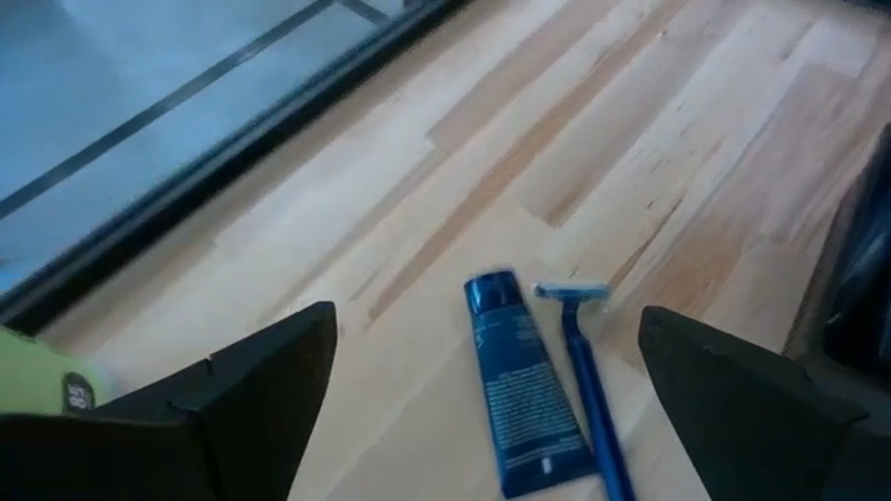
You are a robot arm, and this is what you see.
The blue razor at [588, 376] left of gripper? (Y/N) N
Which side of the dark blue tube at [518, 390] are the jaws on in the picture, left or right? Left
